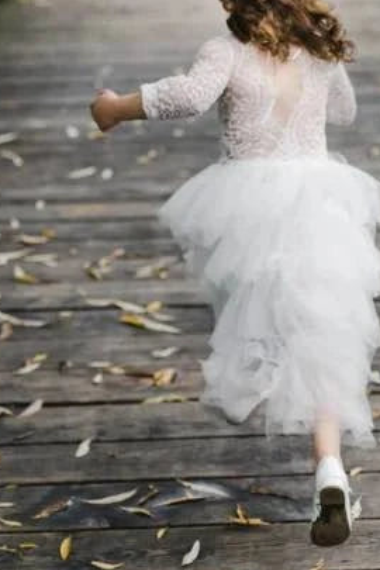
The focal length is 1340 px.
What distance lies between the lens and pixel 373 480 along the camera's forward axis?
427 centimetres

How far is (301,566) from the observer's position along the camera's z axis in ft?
12.7

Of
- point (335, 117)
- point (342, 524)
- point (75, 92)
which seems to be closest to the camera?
point (342, 524)

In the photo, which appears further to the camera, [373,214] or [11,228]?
[11,228]

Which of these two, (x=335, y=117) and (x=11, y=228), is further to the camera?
(x=11, y=228)

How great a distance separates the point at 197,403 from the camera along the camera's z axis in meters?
4.79

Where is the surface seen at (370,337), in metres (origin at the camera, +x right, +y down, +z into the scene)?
(0.54, 0.16, 3.99)

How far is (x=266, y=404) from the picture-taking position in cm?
435

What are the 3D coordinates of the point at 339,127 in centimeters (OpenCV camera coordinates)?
(85, -89, 753)

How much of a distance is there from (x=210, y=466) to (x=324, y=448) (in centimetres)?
74

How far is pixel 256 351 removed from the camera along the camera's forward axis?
399 cm

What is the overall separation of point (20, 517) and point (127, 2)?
687cm

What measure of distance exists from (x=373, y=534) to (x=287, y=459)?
497 millimetres

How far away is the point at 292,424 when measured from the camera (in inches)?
153

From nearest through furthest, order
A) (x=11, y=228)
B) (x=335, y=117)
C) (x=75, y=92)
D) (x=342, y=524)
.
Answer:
(x=342, y=524), (x=335, y=117), (x=11, y=228), (x=75, y=92)

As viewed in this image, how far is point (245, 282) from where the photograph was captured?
13.1 ft

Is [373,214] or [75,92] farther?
[75,92]

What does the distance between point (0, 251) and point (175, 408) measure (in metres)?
1.69

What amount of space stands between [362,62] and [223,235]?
482cm

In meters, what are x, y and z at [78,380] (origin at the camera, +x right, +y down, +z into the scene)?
(-0.41, 0.35, 4.99)

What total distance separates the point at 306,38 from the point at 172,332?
179 centimetres

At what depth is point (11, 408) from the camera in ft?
15.8

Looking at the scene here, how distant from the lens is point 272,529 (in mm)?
4045
